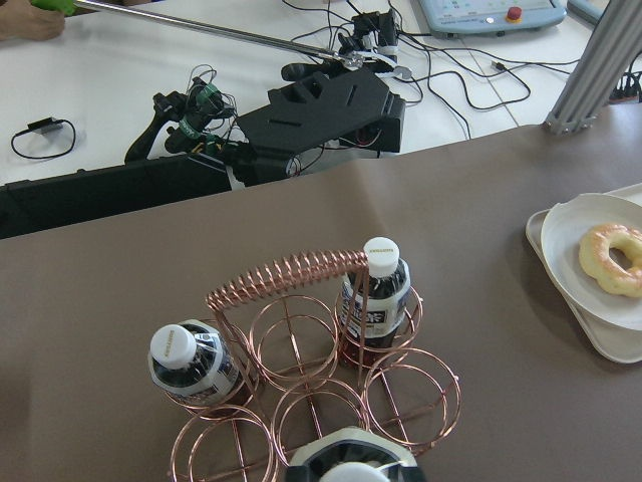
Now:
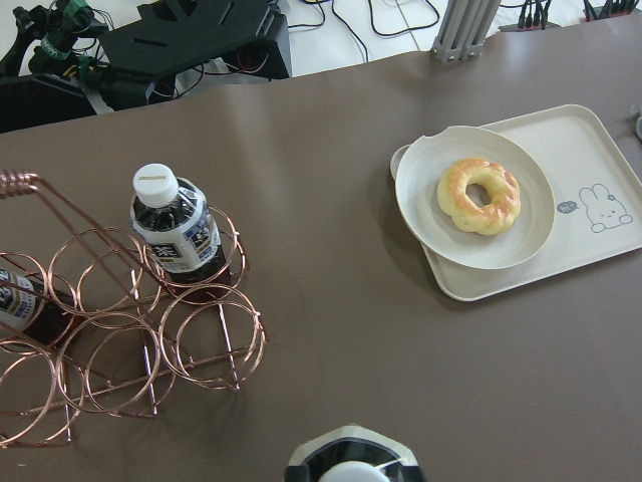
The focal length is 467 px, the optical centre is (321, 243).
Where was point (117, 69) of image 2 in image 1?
[258, 147]
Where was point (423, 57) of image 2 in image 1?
[538, 130]
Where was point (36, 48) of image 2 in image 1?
[170, 129]
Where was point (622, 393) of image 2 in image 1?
out of view
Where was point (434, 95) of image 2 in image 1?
[554, 164]
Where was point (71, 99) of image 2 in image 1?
[217, 175]
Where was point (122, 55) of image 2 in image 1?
[261, 135]
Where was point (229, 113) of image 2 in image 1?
[362, 185]
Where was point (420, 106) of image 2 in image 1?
[542, 175]
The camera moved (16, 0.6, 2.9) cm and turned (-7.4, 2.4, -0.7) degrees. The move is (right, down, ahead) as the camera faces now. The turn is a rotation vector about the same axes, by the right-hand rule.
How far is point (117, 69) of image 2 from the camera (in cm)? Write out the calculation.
Same point in image 1: (258, 147)
Lens distortion: small
Corrected for the turn = (258, 147) rotated by (7.4, -2.4, 0.7) degrees = (237, 80)
Parallax in x = 237 - 117 = 120 px
Pixels from centre = 237 - 321 = -84 px
Depth = (focal length × move right - pixels from centre × move ahead) / parallax = (467 × 16 - (-84) × 2.9) / 120 = (7472 - (-243.6)) / 120 = 7715.6 / 120 = 64.3 cm
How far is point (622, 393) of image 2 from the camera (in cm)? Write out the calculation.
Same point in image 1: out of view, so can't triangulate
Estimated depth ≈ 50.7 cm
